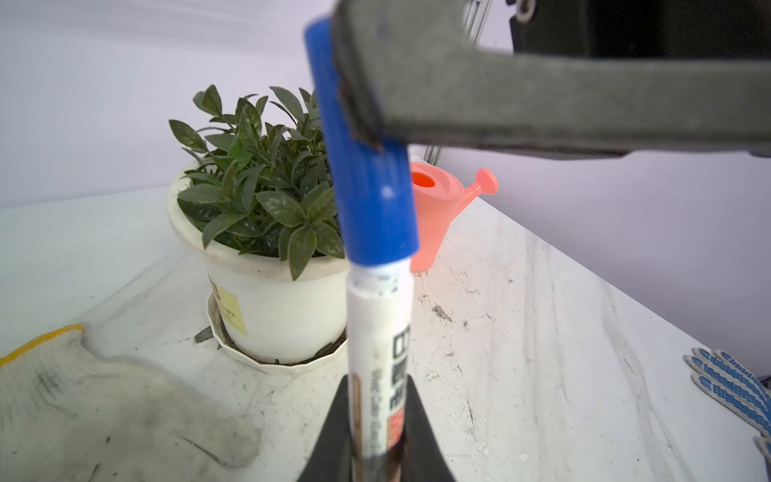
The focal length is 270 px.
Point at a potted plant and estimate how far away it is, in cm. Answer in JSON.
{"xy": [274, 313], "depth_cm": 19.9}
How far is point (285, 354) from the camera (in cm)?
24.2
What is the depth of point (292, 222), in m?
0.140
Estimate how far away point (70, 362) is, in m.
0.211
